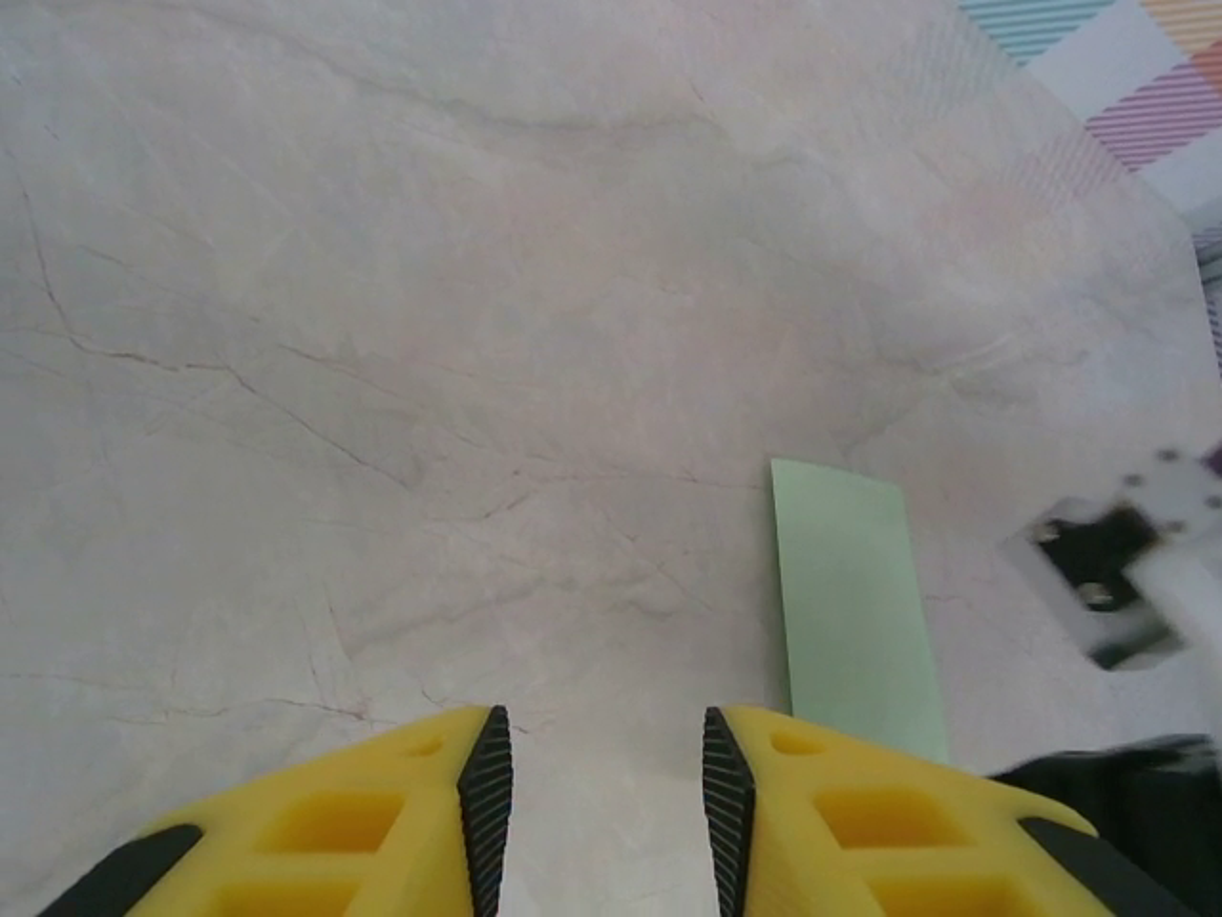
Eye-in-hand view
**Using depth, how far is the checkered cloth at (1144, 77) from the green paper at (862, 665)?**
about 56.8 cm

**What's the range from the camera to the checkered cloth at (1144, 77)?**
about 58.4 cm

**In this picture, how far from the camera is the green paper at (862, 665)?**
about 31.7 cm

